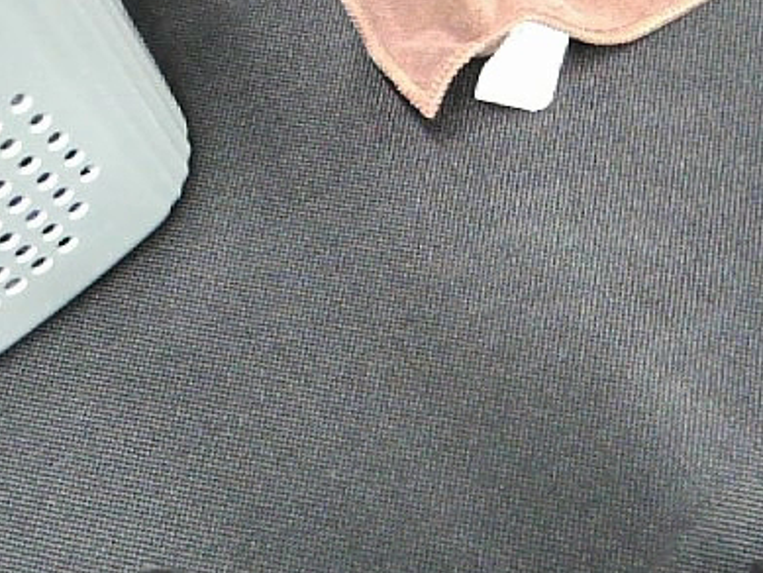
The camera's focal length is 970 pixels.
[request] Please work out how wide the small white tag is. Answer in mm. Roughly is fine.
[reply] 25 millimeters.
[request] Which one's further back, the grey perforated basket or the small white tag?
[reply] The small white tag.
[request] What's the range from the camera to the reddish-brown towel in mm? Roughly is fine.
[reply] 362 millimeters.
[request] So how far is the grey perforated basket at <12, 128> from the small white tag at <518, 79> in mm? Roughly is fine.
[reply] 168 millimeters.
